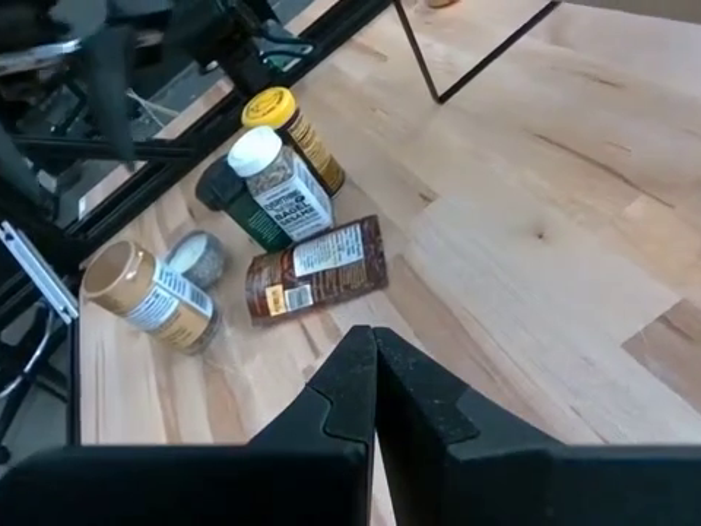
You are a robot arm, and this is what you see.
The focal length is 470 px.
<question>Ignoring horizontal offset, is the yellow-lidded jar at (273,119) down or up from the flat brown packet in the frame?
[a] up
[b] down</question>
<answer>a</answer>
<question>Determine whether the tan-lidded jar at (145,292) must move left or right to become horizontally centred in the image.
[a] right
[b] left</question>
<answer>a</answer>
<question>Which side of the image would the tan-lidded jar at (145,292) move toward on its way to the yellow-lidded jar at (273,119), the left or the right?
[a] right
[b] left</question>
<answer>a</answer>
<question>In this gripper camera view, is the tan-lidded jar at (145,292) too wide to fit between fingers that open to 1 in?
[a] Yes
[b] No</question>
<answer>a</answer>
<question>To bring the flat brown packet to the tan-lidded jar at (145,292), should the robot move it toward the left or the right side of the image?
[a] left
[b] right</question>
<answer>a</answer>
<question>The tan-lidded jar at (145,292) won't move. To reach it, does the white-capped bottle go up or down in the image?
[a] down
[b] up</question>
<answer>a</answer>
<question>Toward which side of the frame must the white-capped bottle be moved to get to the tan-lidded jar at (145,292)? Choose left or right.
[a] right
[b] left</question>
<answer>b</answer>
